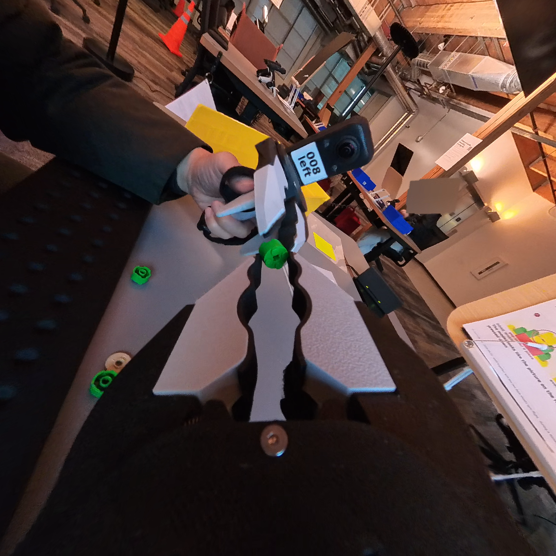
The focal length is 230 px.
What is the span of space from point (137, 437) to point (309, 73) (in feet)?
7.38

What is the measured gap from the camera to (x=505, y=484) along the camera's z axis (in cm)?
192.4

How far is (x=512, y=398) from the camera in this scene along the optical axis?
34.0 cm

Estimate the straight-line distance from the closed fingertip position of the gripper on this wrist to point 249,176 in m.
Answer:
0.10

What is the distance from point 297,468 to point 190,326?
0.182 ft

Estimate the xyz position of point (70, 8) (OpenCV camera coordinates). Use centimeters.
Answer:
(-203.7, -264.5, 228.7)

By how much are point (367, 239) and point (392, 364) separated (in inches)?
109.92

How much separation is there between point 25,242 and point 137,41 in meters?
4.54

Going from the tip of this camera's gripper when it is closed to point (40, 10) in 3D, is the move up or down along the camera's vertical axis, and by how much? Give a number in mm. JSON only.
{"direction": "up", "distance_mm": 238}

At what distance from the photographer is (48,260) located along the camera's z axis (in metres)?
0.18

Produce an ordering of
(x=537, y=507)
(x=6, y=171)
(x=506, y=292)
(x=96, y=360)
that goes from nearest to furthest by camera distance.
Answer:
1. (x=96, y=360)
2. (x=6, y=171)
3. (x=506, y=292)
4. (x=537, y=507)

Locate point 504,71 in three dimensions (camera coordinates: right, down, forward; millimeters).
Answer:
(3070, -2795, 3164)

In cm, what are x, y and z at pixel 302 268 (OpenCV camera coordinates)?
(1.2, -0.5, 11.8)

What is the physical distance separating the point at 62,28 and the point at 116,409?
3.37 metres

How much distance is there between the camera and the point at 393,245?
2.81 m

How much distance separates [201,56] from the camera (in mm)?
1483

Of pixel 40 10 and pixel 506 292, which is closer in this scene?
pixel 40 10

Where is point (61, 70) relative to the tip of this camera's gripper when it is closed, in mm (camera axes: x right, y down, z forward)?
(-212, -191, 77)

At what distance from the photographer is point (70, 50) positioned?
23.9 centimetres

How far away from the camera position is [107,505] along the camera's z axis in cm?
4.2

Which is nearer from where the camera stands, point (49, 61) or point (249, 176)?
point (249, 176)

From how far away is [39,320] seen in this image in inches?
6.08

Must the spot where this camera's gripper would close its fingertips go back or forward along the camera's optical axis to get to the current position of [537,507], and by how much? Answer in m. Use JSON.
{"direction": "forward", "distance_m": 2.019}

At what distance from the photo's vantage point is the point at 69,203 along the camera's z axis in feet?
0.72

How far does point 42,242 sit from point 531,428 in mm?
584

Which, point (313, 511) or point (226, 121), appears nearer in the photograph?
point (313, 511)

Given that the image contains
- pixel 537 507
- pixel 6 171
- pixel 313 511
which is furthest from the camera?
pixel 537 507
